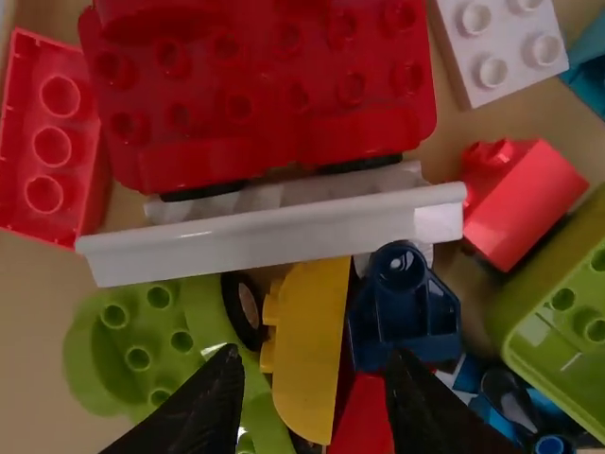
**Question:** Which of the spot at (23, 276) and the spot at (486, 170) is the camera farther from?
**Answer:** The spot at (23, 276).

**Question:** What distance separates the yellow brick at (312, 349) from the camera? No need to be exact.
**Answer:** Approximately 109 mm.

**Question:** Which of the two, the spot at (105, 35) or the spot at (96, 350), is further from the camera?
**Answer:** The spot at (96, 350).

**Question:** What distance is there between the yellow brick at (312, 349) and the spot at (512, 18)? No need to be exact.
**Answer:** Approximately 118 mm.

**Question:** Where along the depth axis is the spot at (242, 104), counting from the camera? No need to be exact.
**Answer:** Approximately 103 mm.

